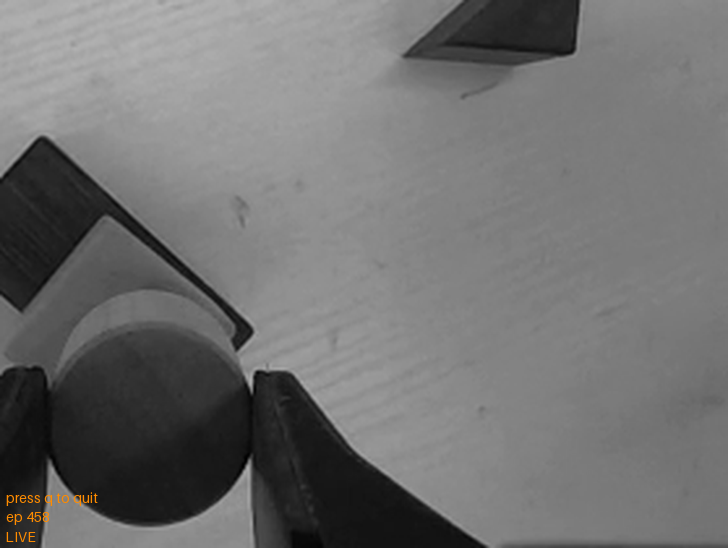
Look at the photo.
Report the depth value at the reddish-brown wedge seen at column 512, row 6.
22.0 centimetres
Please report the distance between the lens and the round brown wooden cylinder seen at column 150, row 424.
13.9 centimetres
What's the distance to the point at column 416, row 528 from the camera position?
8.8 centimetres
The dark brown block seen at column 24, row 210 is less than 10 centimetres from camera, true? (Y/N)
N
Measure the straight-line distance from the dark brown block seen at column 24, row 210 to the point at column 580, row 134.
13.6 centimetres
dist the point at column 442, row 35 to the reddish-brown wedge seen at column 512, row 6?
1.6 centimetres
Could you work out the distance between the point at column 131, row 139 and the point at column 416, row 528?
16.0 centimetres
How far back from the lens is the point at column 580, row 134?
25.9 centimetres
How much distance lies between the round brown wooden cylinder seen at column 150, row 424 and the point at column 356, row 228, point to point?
11.4 centimetres
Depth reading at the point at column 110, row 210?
20.1 centimetres
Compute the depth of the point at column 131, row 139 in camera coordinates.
22.8 centimetres
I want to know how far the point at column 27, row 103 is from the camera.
22.0 centimetres
